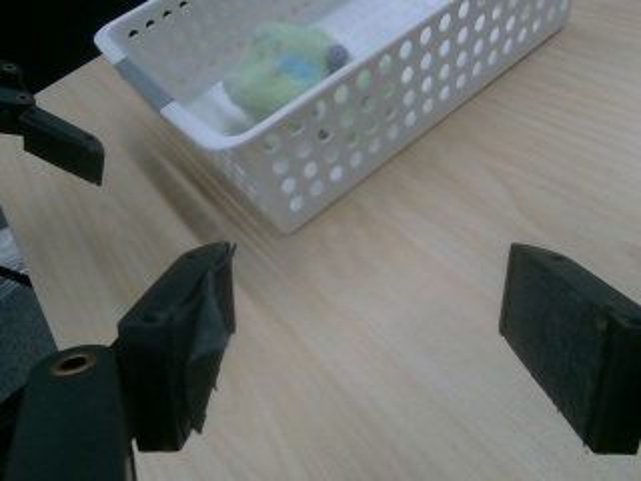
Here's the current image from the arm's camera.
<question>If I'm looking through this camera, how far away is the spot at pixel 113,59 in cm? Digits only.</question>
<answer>28</answer>
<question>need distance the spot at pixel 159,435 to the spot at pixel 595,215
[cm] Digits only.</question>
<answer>23</answer>
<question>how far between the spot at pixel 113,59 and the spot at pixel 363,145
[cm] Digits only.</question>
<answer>17</answer>
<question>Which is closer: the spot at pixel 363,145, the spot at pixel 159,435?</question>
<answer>spot at pixel 159,435</answer>
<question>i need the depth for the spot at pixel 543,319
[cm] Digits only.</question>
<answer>8</answer>
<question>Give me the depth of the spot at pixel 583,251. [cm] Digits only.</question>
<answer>21</answer>
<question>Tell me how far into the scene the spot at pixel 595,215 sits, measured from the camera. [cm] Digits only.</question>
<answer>22</answer>
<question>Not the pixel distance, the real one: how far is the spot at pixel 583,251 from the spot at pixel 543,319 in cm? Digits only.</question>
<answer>16</answer>
